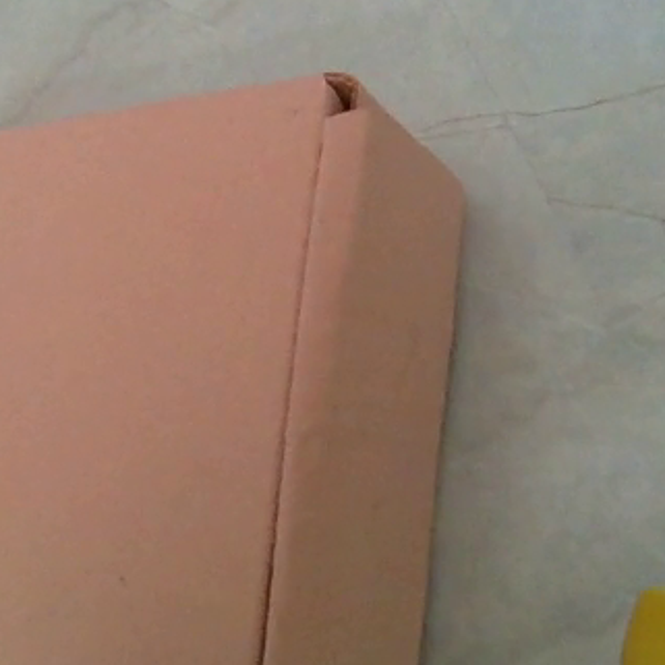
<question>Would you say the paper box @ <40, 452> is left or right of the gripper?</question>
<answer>left</answer>
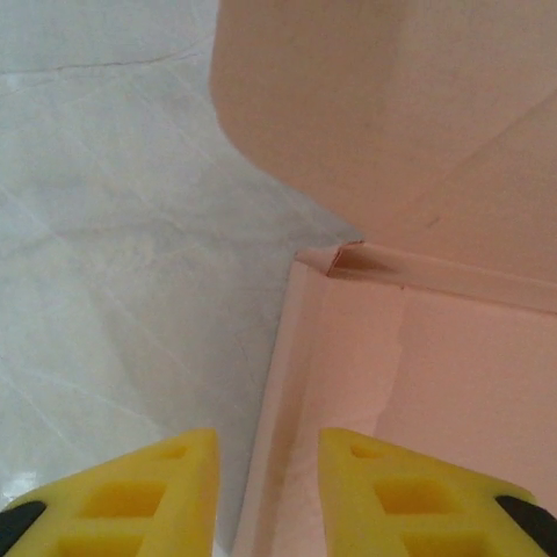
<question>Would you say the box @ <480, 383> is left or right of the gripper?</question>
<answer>right</answer>
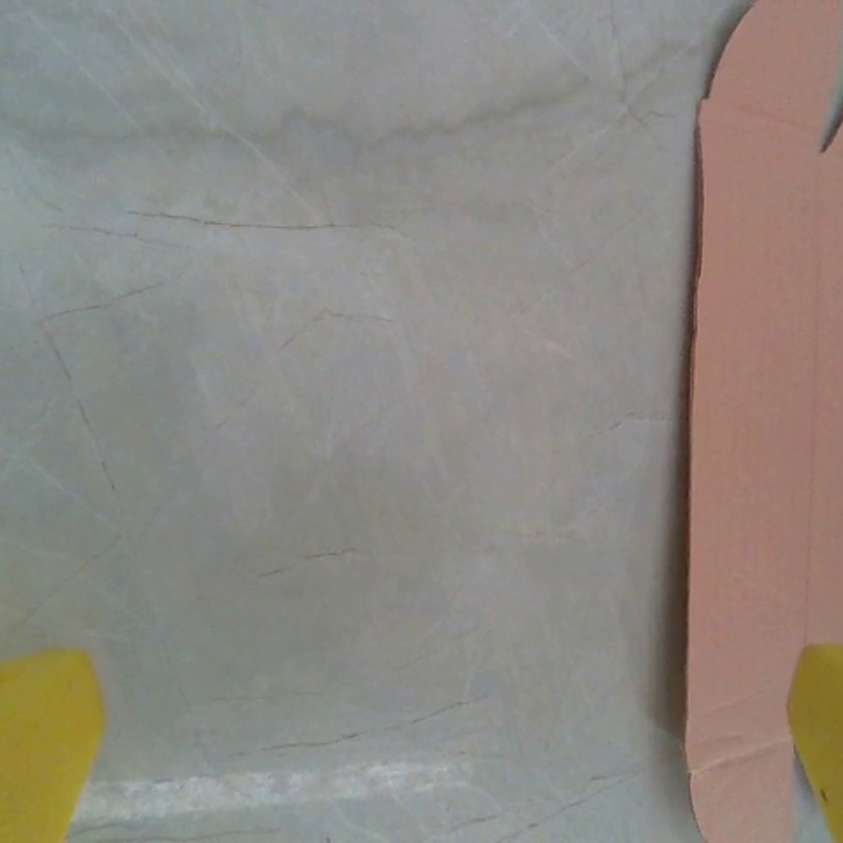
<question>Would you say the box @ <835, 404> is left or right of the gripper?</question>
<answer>right</answer>
